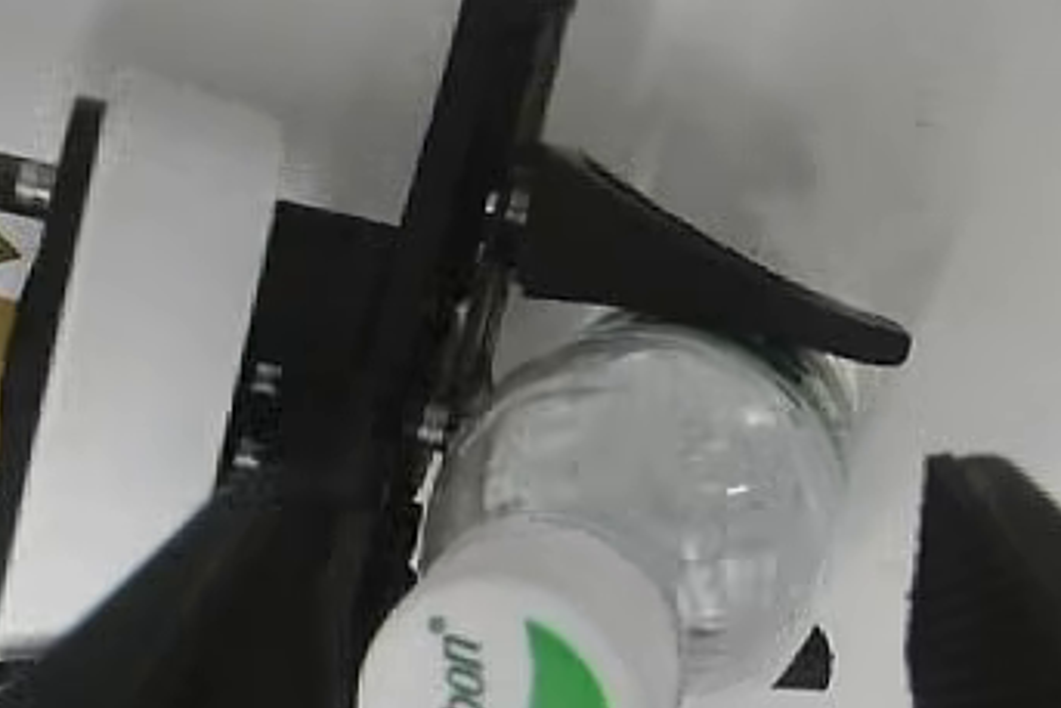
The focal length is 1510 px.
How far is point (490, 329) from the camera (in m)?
0.26
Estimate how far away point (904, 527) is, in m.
0.31
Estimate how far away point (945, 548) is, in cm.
10.9
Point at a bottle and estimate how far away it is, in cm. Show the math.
Pixel: (675, 468)
Endpoints: (429, 526), (782, 667)
Apparent size = √((782 - 429)² + (667 - 526)²) = 380 px
Real size ≈ 5.3 cm
Distance = focal length × real size / apparent size = 1510 × 5.3 / 380 = 21.1 cm
